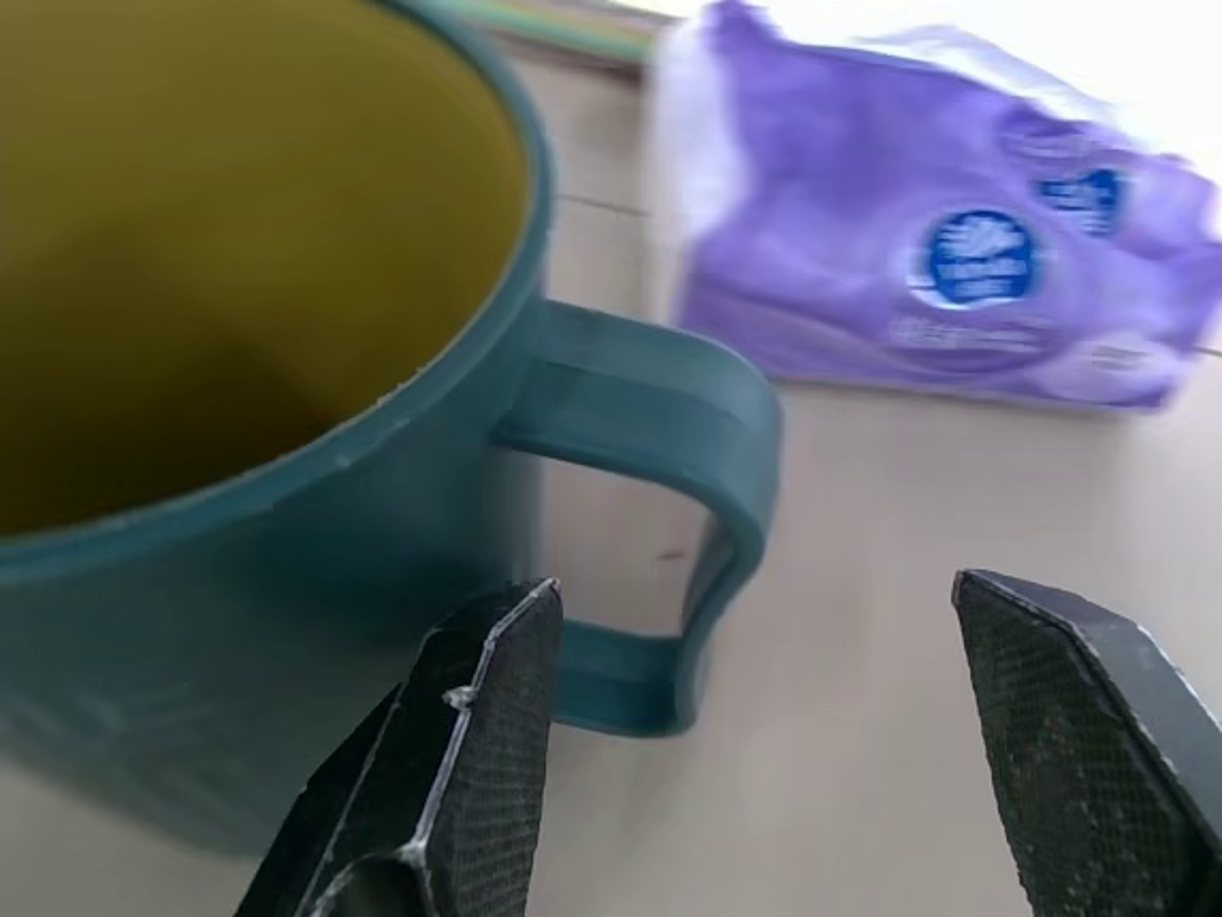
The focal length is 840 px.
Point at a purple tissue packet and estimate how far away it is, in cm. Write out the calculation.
Position in the image: (960, 237)
Edges: (897, 385), (992, 89)
Size in the image = sqrt((992 - 897)^2 + (385 - 89)^2) = 311 px
Physical size: about 6.2 cm
Distance from the camera = focal length * physical size / size in the image = 840 * 6.2 / 311 = 16.7 cm
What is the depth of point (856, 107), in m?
0.17
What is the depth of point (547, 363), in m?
0.08
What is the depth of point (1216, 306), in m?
0.18
